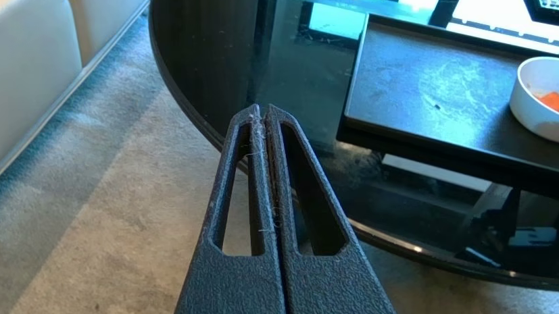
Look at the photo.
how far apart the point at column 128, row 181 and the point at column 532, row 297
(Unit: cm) 85.7
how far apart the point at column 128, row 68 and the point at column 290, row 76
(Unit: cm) 78.5
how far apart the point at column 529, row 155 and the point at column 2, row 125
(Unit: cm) 82.8
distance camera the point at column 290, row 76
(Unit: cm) 59.1
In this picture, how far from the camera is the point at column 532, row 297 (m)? 0.922
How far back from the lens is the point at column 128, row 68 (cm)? 121.8
